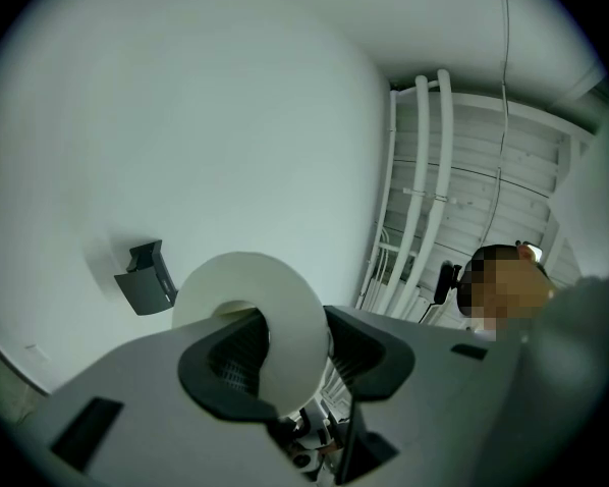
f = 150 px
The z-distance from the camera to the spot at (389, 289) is 43.5 inches.
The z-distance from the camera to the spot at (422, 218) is 38.3 inches.
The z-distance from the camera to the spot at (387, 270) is 49.2 inches.
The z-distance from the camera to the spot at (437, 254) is 37.6 inches.
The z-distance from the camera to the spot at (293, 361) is 2.9 inches.
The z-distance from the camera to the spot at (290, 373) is 2.9 inches.
